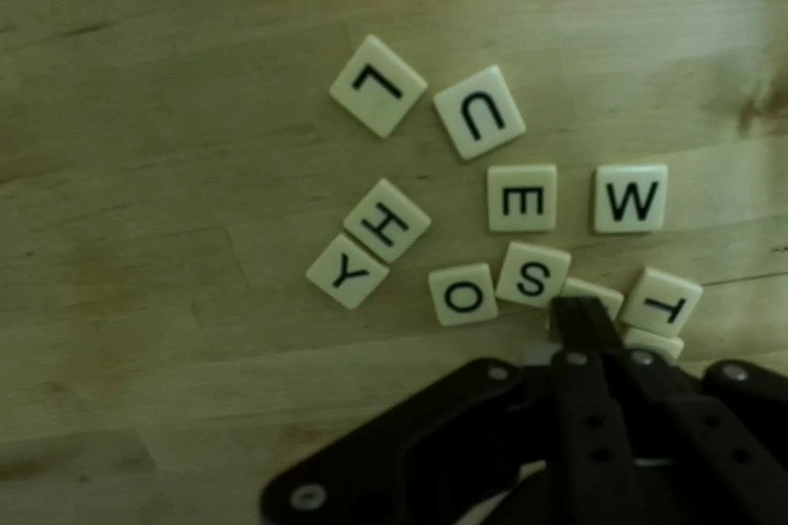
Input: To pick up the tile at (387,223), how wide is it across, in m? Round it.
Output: 0.02 metres
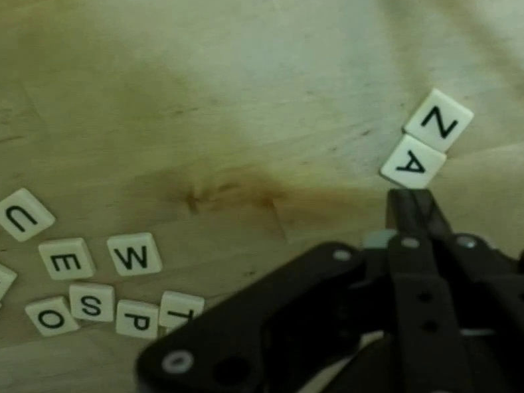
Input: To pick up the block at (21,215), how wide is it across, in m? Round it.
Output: 0.02 metres
